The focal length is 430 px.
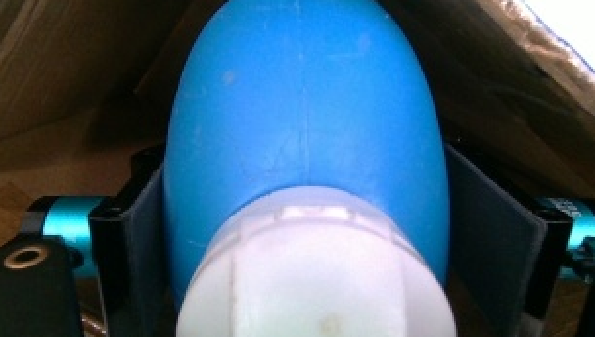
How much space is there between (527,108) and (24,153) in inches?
4.96

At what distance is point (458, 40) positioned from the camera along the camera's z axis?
0.082 metres

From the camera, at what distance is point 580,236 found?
7.8 centimetres

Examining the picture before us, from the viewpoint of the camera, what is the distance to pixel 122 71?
174 millimetres

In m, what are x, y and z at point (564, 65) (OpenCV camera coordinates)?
(0.043, -0.017, 0.070)

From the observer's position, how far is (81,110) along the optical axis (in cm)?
15.3

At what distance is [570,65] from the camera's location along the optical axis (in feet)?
0.229

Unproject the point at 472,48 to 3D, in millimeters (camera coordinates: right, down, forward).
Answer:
(36, -25, 90)

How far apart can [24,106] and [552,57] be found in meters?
0.118

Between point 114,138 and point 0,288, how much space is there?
0.355 feet

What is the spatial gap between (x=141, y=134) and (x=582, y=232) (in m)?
0.158

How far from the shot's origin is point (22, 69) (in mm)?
92

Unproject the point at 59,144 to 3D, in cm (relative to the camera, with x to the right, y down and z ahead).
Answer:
(-7.4, -0.8, 12.7)

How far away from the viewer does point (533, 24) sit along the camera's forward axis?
2.67 inches

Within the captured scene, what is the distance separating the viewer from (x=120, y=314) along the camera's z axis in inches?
2.78

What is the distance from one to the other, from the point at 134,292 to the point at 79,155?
77 mm

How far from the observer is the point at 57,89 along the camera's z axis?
12.0cm

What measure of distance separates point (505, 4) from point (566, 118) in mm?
29
